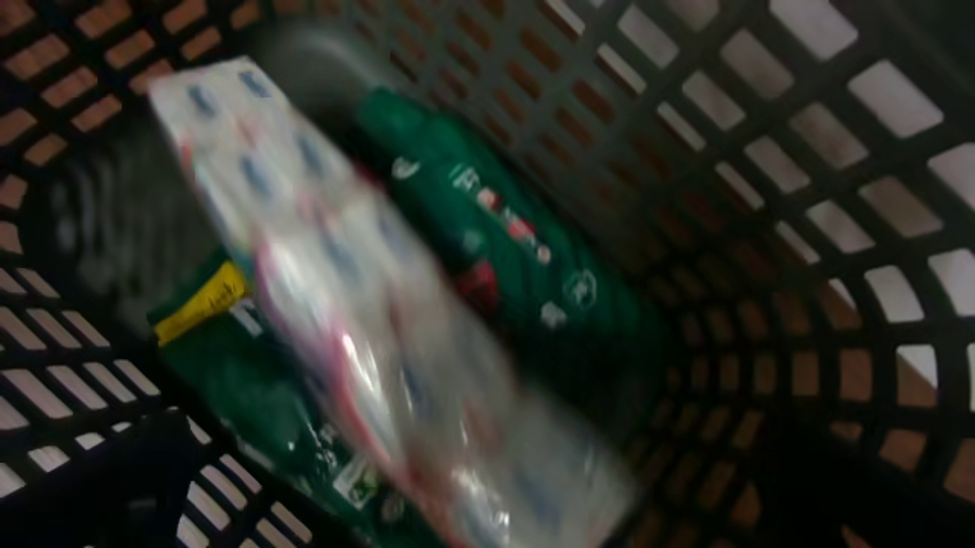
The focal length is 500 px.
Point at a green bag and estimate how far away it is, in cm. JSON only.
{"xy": [584, 328], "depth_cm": 25.1}
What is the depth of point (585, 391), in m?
0.257
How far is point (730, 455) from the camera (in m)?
0.229
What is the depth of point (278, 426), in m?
0.223
